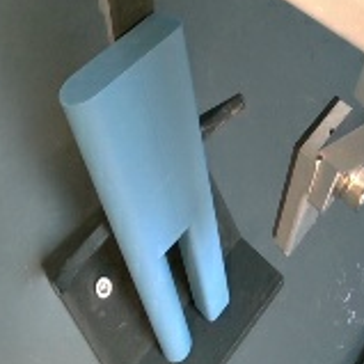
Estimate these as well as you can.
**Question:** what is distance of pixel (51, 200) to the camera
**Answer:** 221 mm

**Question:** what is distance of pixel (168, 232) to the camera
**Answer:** 174 mm

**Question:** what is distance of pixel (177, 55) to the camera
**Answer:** 144 mm

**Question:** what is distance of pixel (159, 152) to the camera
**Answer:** 154 mm

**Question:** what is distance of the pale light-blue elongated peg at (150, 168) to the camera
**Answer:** 153 mm

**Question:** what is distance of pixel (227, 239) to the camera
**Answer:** 264 mm

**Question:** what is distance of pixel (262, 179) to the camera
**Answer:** 288 mm

